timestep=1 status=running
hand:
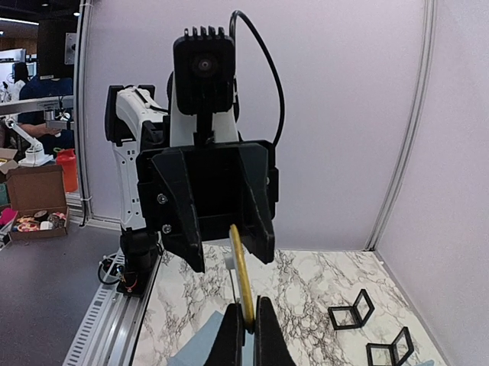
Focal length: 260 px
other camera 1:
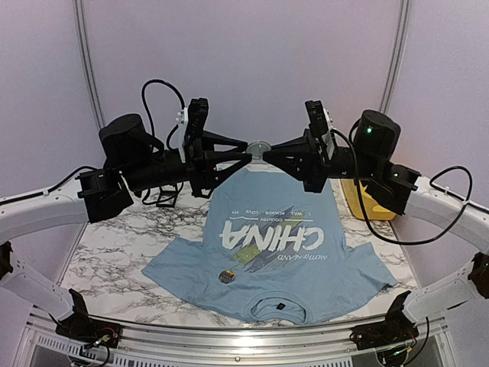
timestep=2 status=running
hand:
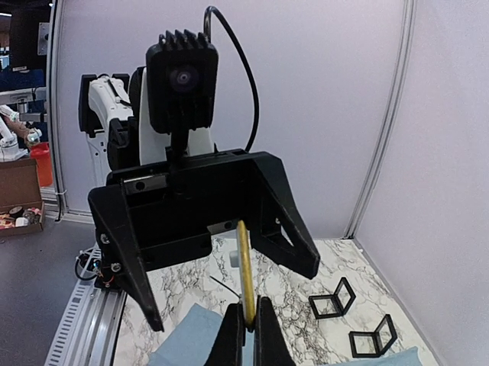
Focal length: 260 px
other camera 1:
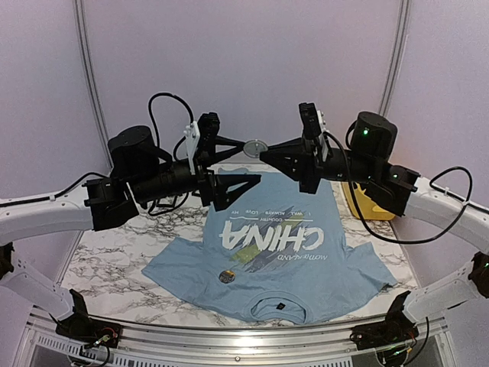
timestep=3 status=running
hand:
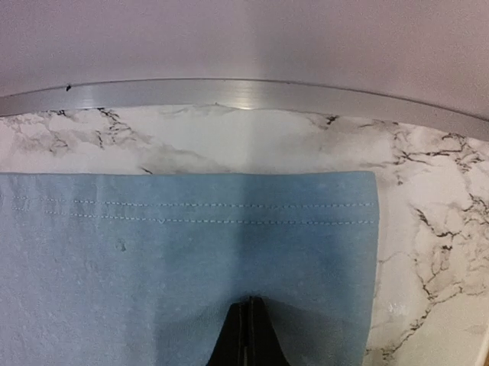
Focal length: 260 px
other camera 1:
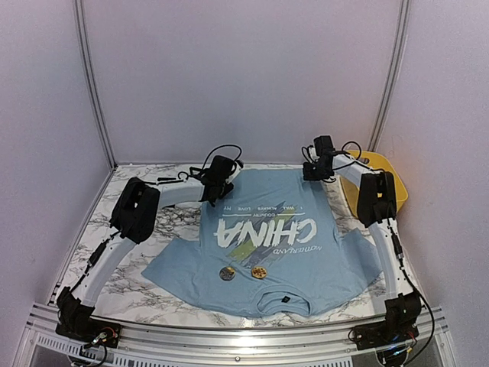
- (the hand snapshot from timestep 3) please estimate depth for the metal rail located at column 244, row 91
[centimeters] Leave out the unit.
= 12.3
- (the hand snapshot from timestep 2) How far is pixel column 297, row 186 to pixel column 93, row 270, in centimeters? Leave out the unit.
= 64.8
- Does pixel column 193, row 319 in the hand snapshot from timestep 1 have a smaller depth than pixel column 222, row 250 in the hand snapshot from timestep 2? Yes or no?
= Yes.
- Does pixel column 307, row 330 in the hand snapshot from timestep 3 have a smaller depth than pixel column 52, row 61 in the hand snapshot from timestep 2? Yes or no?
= Yes.
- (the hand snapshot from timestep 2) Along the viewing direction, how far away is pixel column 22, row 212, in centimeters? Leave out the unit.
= 63.8
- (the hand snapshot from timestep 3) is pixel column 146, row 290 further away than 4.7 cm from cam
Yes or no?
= Yes.
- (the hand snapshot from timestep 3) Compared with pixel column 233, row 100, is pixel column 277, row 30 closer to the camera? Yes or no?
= Yes.
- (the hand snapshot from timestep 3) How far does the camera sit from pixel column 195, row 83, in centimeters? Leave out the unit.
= 12.6
